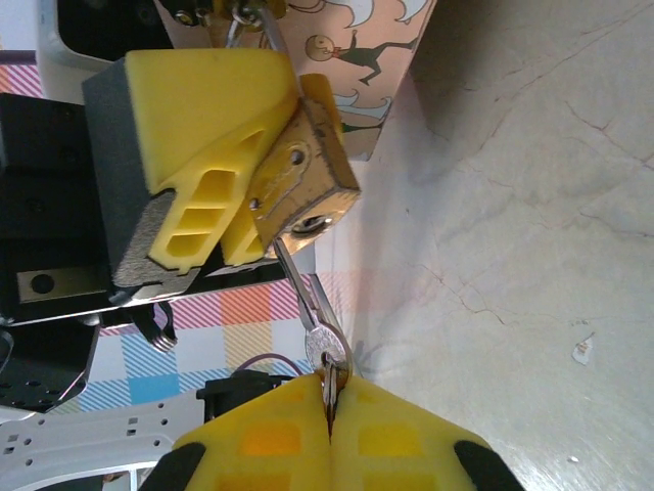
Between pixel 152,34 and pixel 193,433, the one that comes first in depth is pixel 193,433.
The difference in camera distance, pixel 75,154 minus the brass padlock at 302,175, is 4 cm.
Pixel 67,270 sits 12 cm from the camera.
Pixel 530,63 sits 13 cm from the camera.
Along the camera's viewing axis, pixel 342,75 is 15 cm out.
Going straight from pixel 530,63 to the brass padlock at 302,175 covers 9 cm.
